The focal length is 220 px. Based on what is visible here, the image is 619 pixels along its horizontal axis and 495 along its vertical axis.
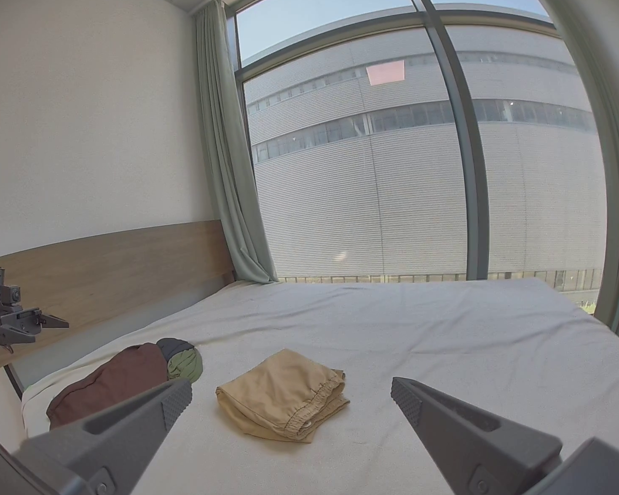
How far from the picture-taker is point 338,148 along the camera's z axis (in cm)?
135.2

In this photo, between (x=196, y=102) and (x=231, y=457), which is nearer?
(x=231, y=457)

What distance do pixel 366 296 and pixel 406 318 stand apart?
28.5 centimetres

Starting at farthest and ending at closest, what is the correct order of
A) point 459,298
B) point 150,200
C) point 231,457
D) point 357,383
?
point 150,200
point 459,298
point 357,383
point 231,457

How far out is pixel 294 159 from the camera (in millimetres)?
1446

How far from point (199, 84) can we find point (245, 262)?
4.871ft

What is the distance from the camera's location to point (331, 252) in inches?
57.44

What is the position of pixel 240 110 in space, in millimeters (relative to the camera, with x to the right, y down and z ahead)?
(-464, -977, 1375)

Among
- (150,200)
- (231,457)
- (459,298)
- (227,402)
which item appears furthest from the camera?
(150,200)

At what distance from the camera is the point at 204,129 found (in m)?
1.394

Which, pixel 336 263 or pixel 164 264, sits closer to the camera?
pixel 164 264

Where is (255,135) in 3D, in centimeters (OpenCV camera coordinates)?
(-38.2, -83.8, 150.6)

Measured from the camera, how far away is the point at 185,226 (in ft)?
4.048

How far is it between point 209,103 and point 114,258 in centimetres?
126.3

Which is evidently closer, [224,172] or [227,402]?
[227,402]

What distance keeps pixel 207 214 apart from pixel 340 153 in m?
0.999

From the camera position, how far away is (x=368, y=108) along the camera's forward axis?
49.32 inches

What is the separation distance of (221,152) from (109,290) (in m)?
1.098

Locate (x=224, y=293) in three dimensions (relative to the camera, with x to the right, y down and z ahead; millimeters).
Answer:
(-529, 281, 1275)

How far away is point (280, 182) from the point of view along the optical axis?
1.493 metres

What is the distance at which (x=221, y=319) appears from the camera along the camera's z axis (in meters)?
0.886

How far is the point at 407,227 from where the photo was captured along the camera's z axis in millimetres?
1293

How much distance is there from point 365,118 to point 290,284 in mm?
1157
